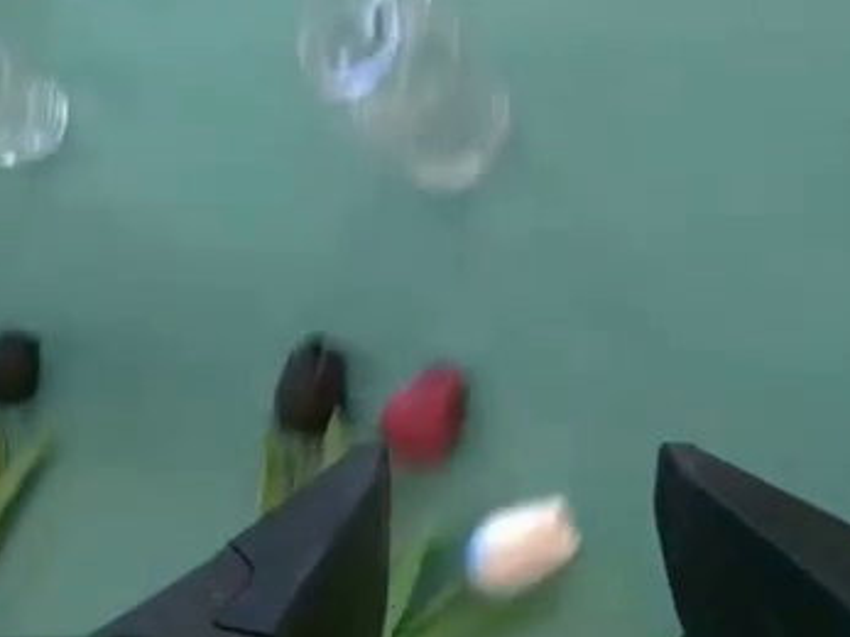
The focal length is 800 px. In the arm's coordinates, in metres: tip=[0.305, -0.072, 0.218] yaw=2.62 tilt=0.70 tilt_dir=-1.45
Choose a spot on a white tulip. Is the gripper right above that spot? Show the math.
White tulip: at (522, 542)
Going straight down, the gripper lands at: (758, 484)
Gap right in the image ≈ -0.086 m
Gap up in the image ≈ -0.023 m
Image right, in the arm's axes = (cos(yaw), sin(yaw)) = (cos(2.62), sin(2.62)) = (-0.867, 0.498)
Image up, in the arm's axes = (-sin(yaw), cos(yaw)) = (-0.498, -0.867)
Move = gap right × image right + gap up × image up = -0.086 × (-0.867, 0.498) + (-0.023) × (-0.498, -0.867) = (0.086, -0.023) m
Goal = tip + move = (0.305, -0.072) + (0.086, -0.023) = (0.391, -0.095) m
Distance to move = √(0.086² + (-0.023)²) = 0.089 m
Lined up (within 0.02 m)? 0.089 ≥ 0.02, so no
